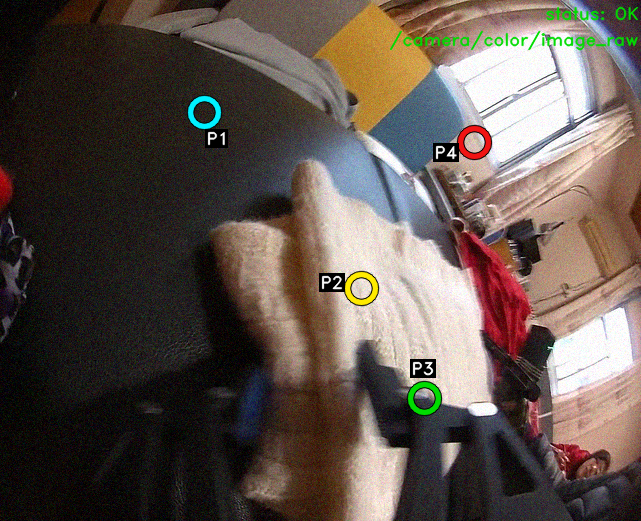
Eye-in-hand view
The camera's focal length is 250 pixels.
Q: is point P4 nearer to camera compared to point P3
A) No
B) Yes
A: A
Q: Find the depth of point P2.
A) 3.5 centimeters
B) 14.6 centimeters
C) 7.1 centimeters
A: B
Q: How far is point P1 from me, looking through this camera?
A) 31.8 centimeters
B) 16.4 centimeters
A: B
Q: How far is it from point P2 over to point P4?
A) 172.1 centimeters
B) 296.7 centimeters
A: A
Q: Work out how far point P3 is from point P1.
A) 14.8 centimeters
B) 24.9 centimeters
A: B
